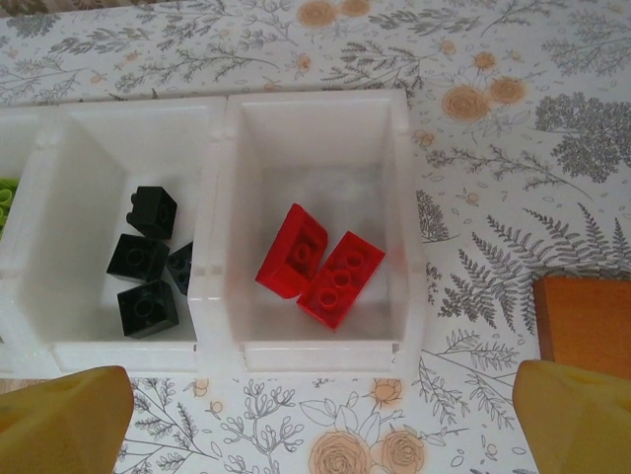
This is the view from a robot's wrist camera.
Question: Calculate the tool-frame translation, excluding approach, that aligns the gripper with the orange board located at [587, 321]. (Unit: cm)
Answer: The gripper should go 17.7 centimetres to the right and 8.5 centimetres down.

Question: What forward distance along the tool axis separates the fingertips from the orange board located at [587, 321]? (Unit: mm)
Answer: Around 133 millimetres to go.

